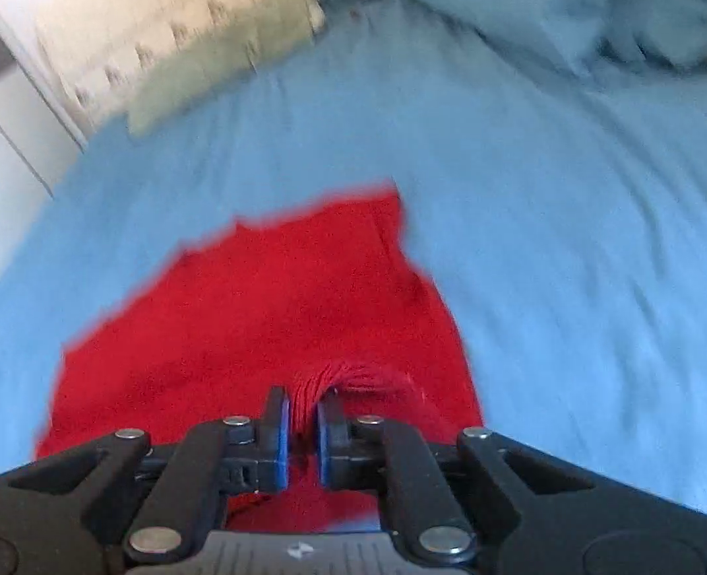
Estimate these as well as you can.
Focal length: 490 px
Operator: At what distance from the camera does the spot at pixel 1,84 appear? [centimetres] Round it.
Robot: The camera is 147 centimetres from the spot at pixel 1,84.
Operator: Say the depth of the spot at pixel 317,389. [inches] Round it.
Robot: Its depth is about 5 inches.
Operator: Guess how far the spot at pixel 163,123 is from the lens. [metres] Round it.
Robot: Roughly 1.29 metres.
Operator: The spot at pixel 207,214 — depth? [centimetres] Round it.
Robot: About 73 centimetres.
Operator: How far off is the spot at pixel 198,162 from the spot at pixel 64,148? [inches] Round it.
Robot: approx 42 inches
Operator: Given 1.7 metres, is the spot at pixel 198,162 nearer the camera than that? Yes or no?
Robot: yes
